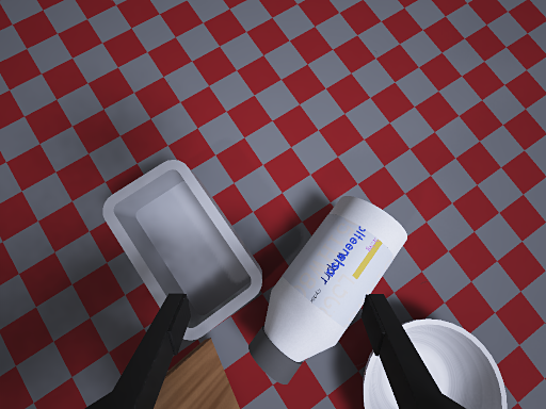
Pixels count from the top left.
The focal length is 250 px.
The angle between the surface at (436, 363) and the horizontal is 1 degree.
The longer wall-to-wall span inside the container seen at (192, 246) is 9cm.
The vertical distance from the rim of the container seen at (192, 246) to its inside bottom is 3cm.
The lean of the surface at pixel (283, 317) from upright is 46 degrees.
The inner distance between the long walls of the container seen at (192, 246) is 4cm.
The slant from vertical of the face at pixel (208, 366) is 28 degrees.
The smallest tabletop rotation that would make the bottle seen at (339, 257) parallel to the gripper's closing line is 52 degrees.
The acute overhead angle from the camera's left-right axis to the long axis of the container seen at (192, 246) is 54 degrees.
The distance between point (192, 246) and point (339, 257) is 10cm.
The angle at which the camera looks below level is 80 degrees.
